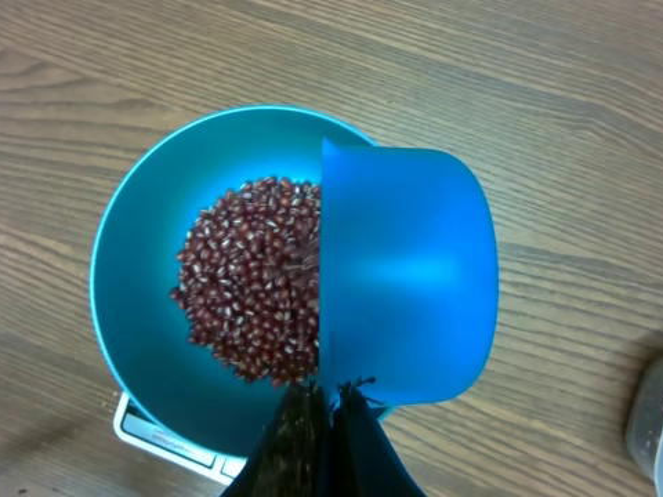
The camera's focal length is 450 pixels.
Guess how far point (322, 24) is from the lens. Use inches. Around 12.5 in.
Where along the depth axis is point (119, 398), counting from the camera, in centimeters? Around 31.4 cm.
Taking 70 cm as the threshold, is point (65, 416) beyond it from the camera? No.
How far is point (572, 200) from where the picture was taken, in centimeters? Around 30.5 cm.
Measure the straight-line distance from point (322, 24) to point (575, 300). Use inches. Around 10.3 in.
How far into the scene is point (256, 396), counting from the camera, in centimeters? Around 25.6 cm.
